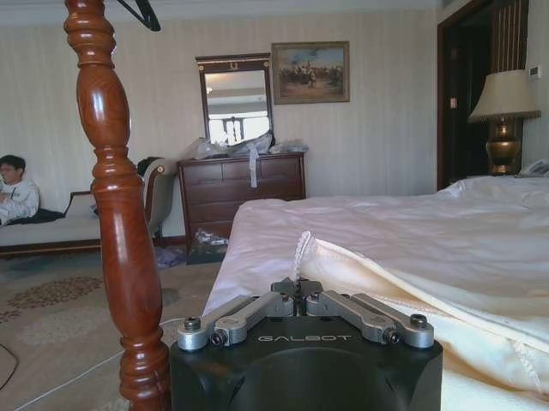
The z-distance from the camera to point (x=224, y=226) is 3.20 m.
Measured point to point, point (x=14, y=163) and point (x=356, y=82) are 3.61 m apart.
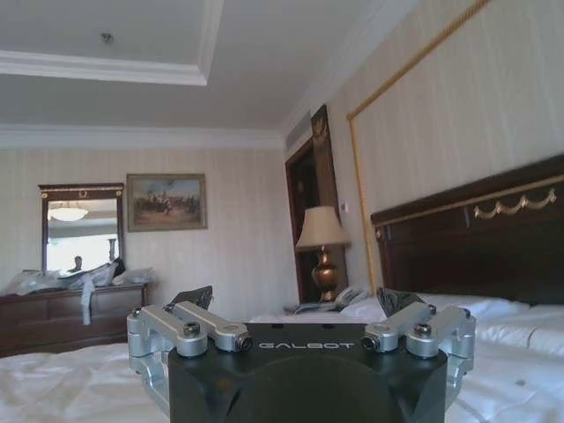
The z-distance from the camera to point (x=48, y=99) is 2.93 m.
Measured point to point, point (x=77, y=66) and point (x=491, y=236) are 3.01 m apart.
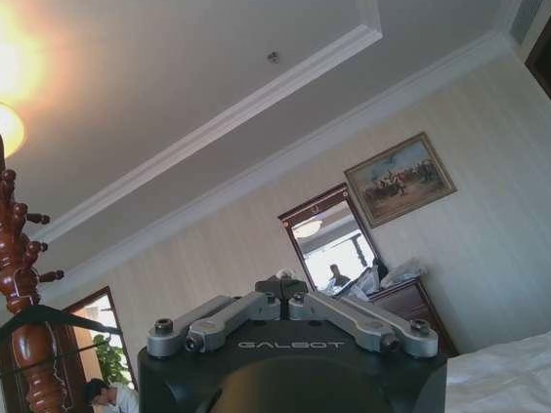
The z-distance from the camera to point (x=359, y=195) is 3.68 m.
Measured point to point, point (x=201, y=229) and point (x=281, y=0) are 2.66 m apart.
